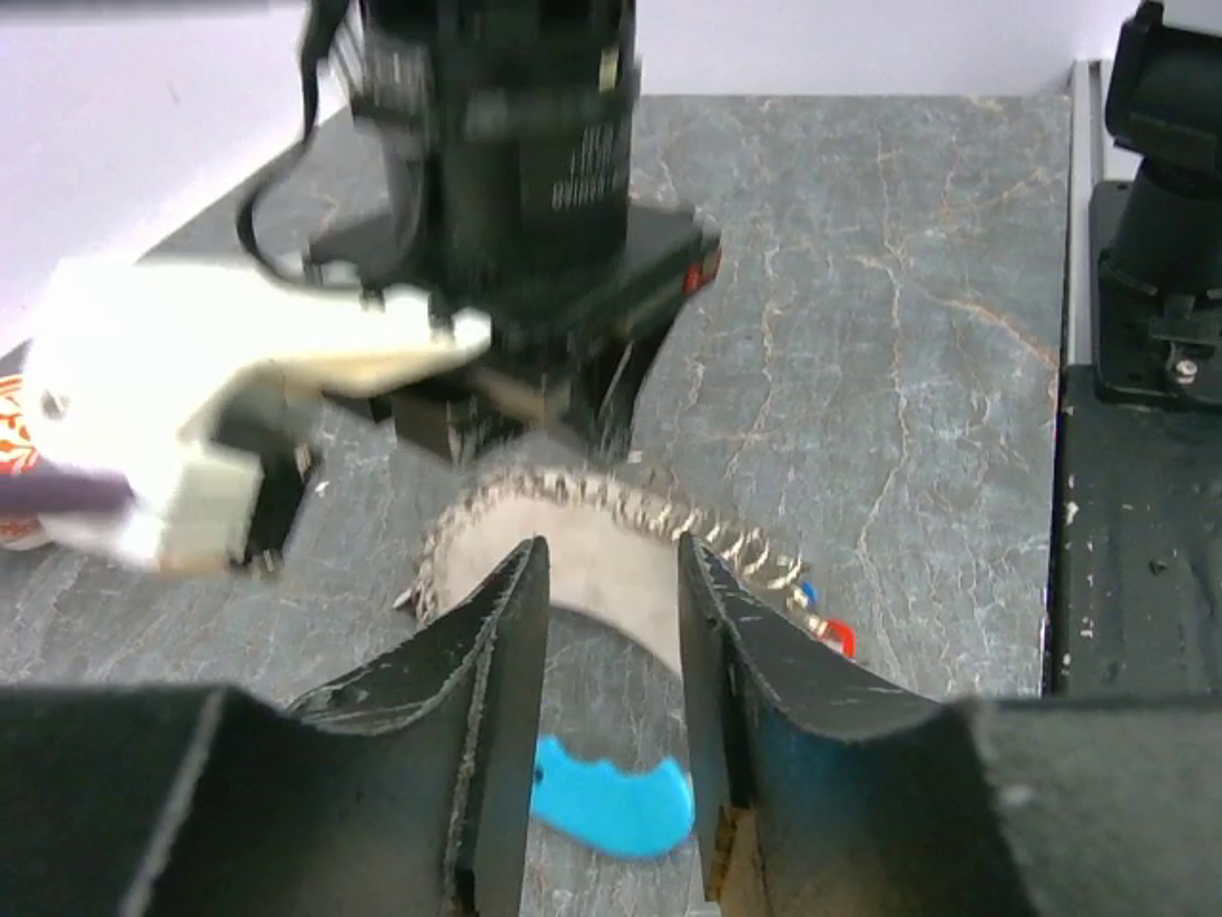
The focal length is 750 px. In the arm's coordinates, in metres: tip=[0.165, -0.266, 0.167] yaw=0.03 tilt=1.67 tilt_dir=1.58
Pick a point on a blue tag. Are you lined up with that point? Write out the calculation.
Blue tag: at (631, 816)
Going straight down, the gripper lands at: (700, 829)
Gap right in the picture ≈ -0.023 m
Gap up in the picture ≈ 0.004 m
Picture right, in the arm's axes = (cos(yaw), sin(yaw)) = (cos(0.03), sin(0.03)) = (1.000, 0.030)
Picture up, in the arm's axes = (-sin(yaw), cos(yaw)) = (-0.030, 1.000)
Move = gap right · picture right + gap up · picture up = -0.023 · (1.000, 0.030) + 0.004 · (-0.030, 1.000) = (-0.023, 0.003) m
New position = tip + move = (0.165, -0.266) + (-0.023, 0.003) = (0.142, -0.263) m
Length of the move = √((-0.023)² + 0.003²) = 0.023 m
Lined up (within 0.02 m)? 0.023 ≥ 0.02, so no
